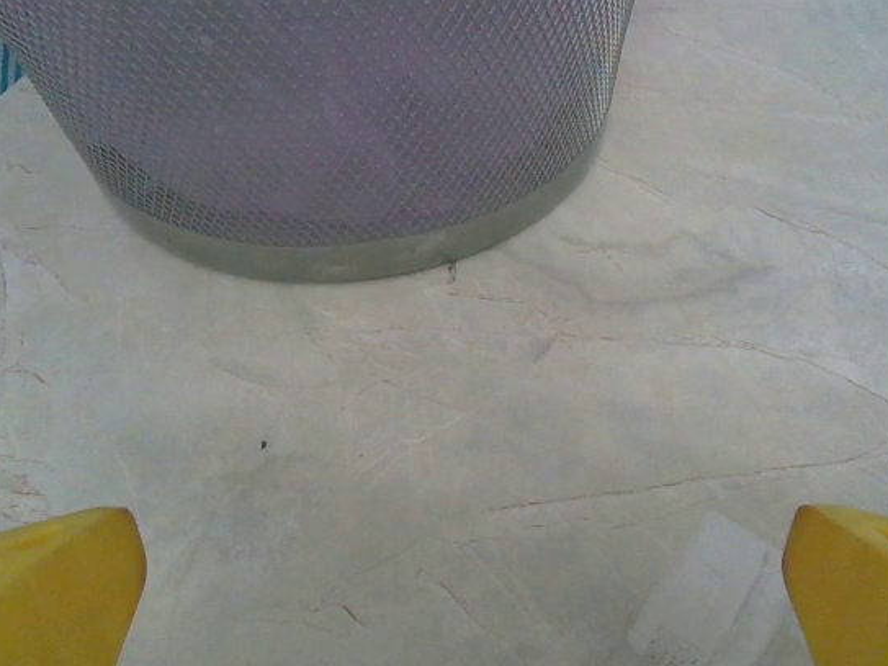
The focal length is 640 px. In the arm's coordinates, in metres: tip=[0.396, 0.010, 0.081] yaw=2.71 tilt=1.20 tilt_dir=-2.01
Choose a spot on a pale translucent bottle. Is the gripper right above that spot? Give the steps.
Pale translucent bottle: pixel (712, 594)
Going straight down, the gripper lands at: (458, 660)
Error right in the picture ~ 0.058 m
Error up in the picture ~ 0.012 m
Picture right, in the arm's axes = (cos(yaw), sin(yaw)) = (cos(2.71), sin(2.71)) = (-0.908, 0.418)
Picture up, in the arm's axes = (-sin(yaw), cos(yaw)) = (-0.418, -0.908)
Move = error right * picture right + error up * picture up = 0.058 * (-0.908, 0.418) + 0.012 * (-0.418, -0.908) = (-0.058, 0.013) m
Target = tip + move = (0.396, 0.010) + (-0.058, 0.013) = (0.338, 0.023) m
Length of the move = sqrt((-0.058)**2 + 0.013**2) = 0.059 m
Lined up (within 0.02 m)? 0.059 >= 0.02, so no
